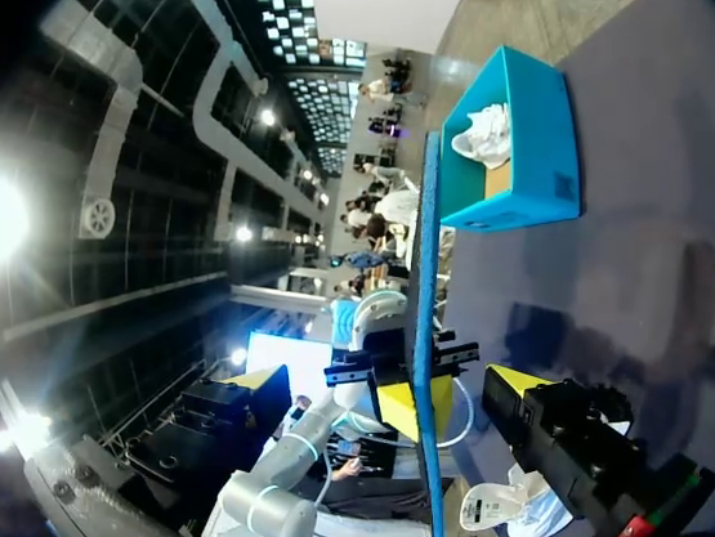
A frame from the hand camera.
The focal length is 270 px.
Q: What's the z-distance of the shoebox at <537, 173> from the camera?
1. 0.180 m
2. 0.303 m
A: 2. 0.303 m
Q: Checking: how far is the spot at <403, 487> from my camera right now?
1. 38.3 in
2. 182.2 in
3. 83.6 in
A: 3. 83.6 in
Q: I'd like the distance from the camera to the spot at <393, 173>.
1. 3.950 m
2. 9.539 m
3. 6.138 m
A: 3. 6.138 m
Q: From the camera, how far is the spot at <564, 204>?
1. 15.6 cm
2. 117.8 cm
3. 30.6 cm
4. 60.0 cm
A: 3. 30.6 cm
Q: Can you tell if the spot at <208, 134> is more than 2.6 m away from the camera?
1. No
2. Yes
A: 2. Yes
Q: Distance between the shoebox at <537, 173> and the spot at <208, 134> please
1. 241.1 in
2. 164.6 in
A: 1. 241.1 in
